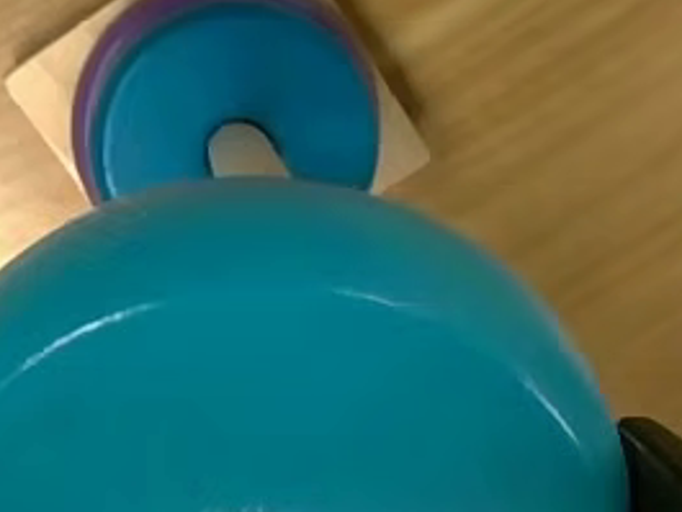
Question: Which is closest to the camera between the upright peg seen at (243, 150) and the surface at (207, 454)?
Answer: surface at (207, 454)

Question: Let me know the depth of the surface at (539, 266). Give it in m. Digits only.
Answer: 0.318

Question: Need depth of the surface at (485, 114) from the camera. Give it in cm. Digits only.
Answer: 29.9

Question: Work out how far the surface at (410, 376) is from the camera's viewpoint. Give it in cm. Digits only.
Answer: 7.4

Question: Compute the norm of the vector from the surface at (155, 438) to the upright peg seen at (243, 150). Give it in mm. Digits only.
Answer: 153

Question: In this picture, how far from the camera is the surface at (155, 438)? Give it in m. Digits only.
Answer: 0.073

